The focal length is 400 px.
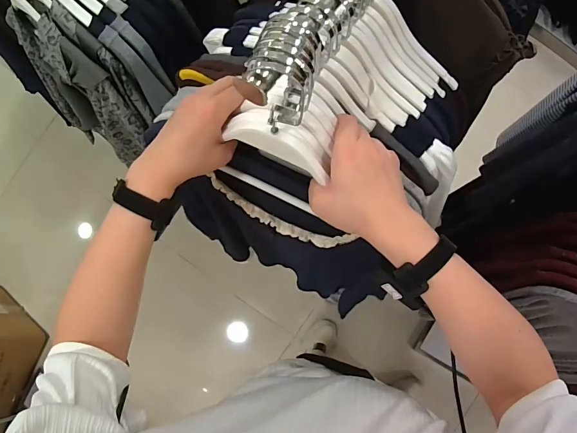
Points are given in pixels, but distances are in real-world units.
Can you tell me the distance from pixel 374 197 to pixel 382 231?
0.111 feet

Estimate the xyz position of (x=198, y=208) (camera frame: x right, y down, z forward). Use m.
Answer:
(-0.148, -0.014, 0.641)

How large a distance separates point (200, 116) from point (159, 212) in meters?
0.110

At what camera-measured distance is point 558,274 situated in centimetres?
46.4

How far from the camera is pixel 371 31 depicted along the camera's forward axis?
17.87 inches

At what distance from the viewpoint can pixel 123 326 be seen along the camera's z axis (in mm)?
367

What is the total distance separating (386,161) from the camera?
40.9 cm

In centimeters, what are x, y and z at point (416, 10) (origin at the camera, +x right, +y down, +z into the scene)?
(18.7, -29.6, 49.5)

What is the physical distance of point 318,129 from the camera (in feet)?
1.308

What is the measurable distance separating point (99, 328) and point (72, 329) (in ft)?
0.106

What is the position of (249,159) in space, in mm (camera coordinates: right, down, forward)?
(-46, -68, 471)

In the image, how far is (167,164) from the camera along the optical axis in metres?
0.395

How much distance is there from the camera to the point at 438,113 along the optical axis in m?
0.520

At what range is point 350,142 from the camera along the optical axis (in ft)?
1.303

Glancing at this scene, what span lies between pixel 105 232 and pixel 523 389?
1.463ft

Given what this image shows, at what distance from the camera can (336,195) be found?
15.84 inches
